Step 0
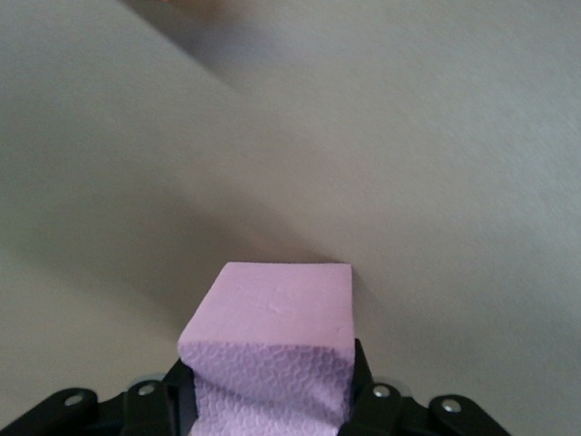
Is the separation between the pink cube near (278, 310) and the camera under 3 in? no
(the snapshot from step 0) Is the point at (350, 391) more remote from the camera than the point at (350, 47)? no
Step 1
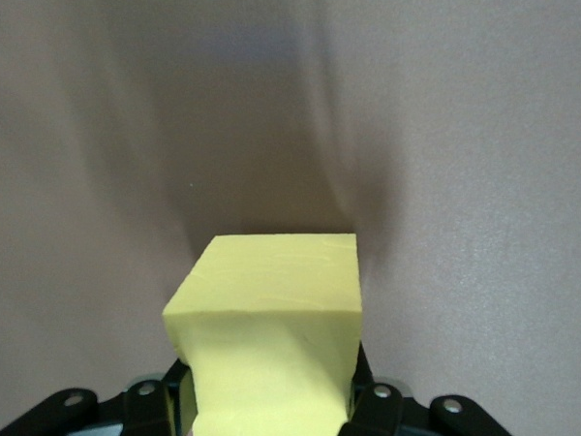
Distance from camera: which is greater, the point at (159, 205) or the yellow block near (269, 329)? the point at (159, 205)
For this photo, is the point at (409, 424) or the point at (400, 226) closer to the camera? the point at (409, 424)
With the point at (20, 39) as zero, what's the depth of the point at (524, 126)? -1.2 in
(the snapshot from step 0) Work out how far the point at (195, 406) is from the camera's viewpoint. 5.2 in
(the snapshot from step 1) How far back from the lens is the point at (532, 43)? 5.1 in
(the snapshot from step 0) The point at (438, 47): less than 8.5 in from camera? yes
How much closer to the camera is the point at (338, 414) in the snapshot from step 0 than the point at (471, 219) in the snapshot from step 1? 1.3 in
